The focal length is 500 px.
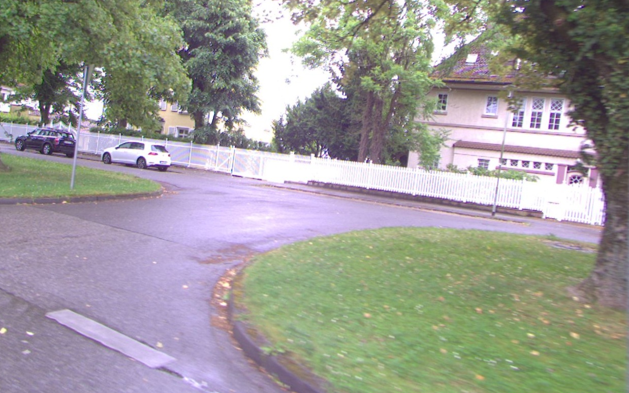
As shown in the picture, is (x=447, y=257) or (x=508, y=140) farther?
(x=508, y=140)

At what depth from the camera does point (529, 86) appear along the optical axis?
10.3 meters

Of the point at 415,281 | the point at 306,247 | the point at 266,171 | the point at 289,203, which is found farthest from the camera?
the point at 266,171

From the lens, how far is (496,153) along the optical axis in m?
29.8

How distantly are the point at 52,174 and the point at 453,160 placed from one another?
23.1m

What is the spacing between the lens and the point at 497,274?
25.6ft

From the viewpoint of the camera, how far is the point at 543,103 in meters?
29.2

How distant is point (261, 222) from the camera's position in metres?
11.1

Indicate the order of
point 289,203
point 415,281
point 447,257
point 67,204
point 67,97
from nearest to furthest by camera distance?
point 415,281, point 447,257, point 67,204, point 289,203, point 67,97

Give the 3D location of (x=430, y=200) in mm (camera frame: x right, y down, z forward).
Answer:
(5506, 160, 24224)

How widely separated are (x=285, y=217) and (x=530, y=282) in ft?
20.7

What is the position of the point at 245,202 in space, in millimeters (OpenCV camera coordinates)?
(-1990, 179, 14362)

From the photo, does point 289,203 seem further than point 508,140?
No

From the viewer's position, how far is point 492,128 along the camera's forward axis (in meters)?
30.0

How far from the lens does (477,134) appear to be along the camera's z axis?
30.4m

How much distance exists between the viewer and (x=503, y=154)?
29.6 m

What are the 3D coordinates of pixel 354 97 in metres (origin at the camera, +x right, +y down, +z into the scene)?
(2.54, -6.14, 32.15)

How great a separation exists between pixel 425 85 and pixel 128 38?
17060mm

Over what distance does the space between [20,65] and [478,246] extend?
16565 millimetres

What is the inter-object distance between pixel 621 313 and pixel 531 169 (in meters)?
24.6

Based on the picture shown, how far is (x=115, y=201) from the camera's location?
1235 cm

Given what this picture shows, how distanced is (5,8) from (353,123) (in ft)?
78.6

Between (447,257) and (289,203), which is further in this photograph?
(289,203)
